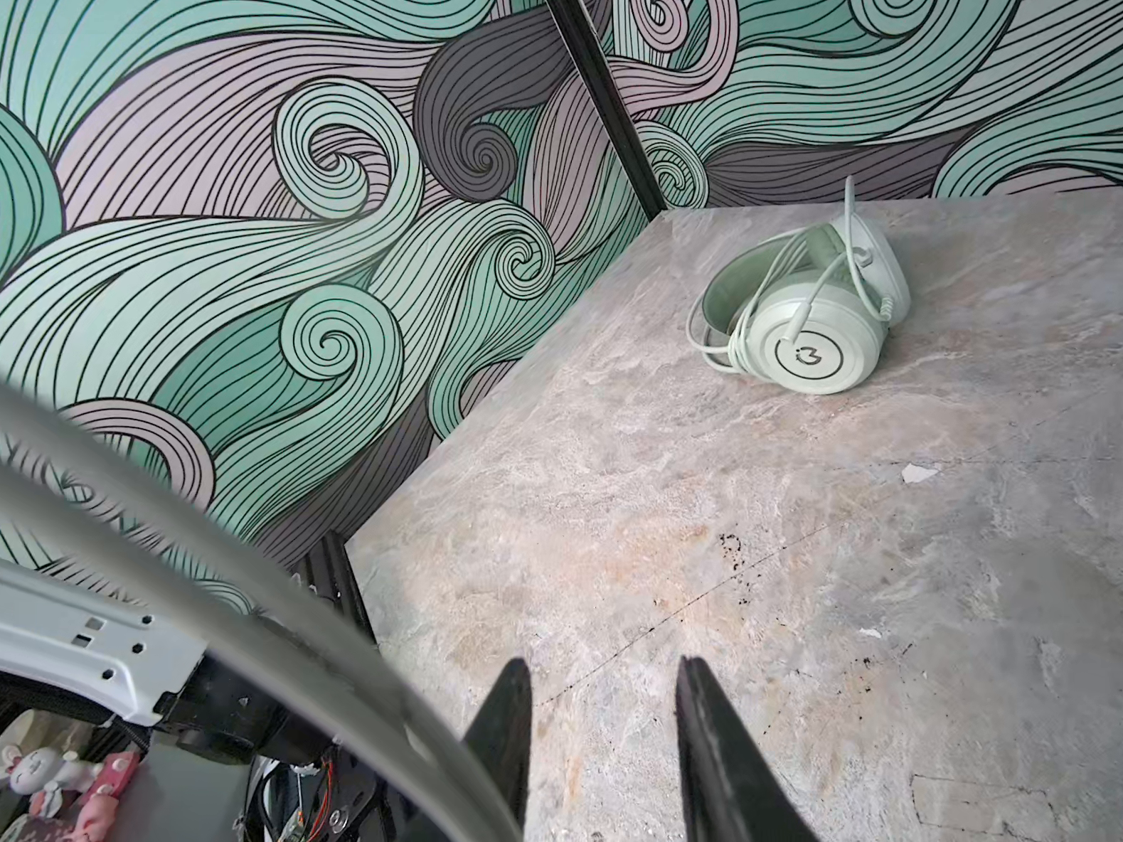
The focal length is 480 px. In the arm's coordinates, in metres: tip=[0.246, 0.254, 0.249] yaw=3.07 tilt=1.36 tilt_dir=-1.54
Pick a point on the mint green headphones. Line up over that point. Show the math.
Mint green headphones: at (808, 321)
Going straight down, the gripper lands: below the image
Gap right in the image ≈ 0.104 m
Gap up in the image ≈ 0.280 m
Image right, in the arm's axes = (cos(yaw), sin(yaw)) = (cos(3.07), sin(3.07)) = (-0.997, 0.072)
Image up, in the arm's axes = (-sin(yaw), cos(yaw)) = (-0.072, -0.997)
Move = gap right · image right + gap up · image up = 0.104 · (-0.997, 0.072) + 0.280 · (-0.072, -0.997) = (-0.124, -0.272) m
New position = tip + move = (0.246, 0.254) + (-0.124, -0.272) = (0.122, -0.018) m
Distance to move = √((-0.124)² + (-0.272)²) = 0.299 m
Lined up before moving (within 0.02 m)? 0.299 ≥ 0.02, so no
